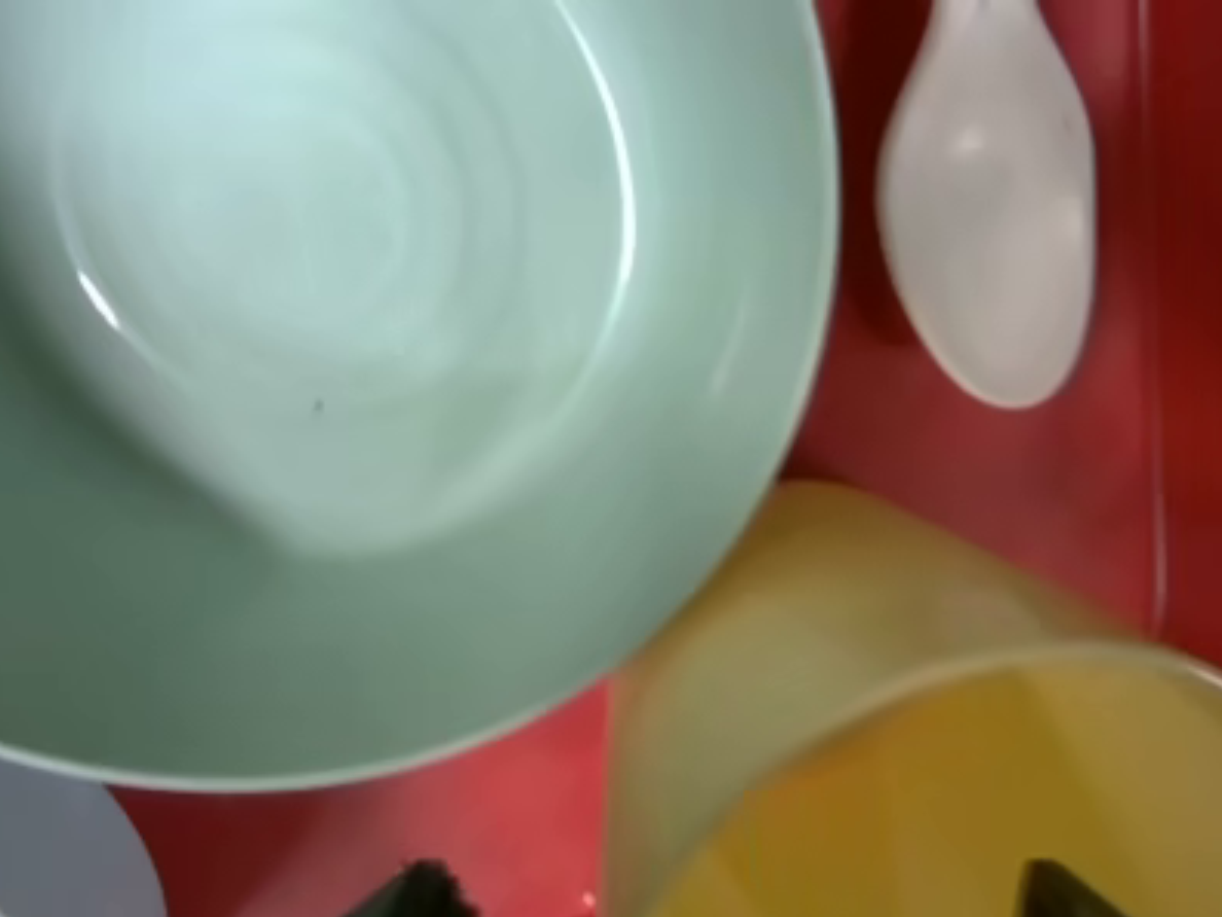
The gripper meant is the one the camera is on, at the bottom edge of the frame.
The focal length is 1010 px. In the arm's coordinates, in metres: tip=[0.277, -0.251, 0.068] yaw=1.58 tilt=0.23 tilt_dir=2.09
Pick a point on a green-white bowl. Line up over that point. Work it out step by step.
Green-white bowl: pixel (26, 575)
Where the gripper would land: (652, 616)
Offset right in the picture: about -0.076 m
Offset up in the picture: about 0.022 m
Picture right, in the arm's axes = (cos(yaw), sin(yaw)) = (cos(1.58), sin(1.58)) = (-0.009, 1.000)
Picture up, in the arm's axes = (-sin(yaw), cos(yaw)) = (-1.000, -0.009)
Move = offset right * picture right + offset up * picture up = -0.076 * (-0.009, 1.000) + 0.022 * (-1.000, -0.009) = (-0.021, -0.076) m
Target = tip + move = (0.277, -0.251) + (-0.021, -0.076) = (0.256, -0.327) m
Distance to move = sqrt((-0.021)^2 + (-0.076)^2) = 0.079 m
Lined up before moving (within 0.02 m)? 0.079 >= 0.02, so no
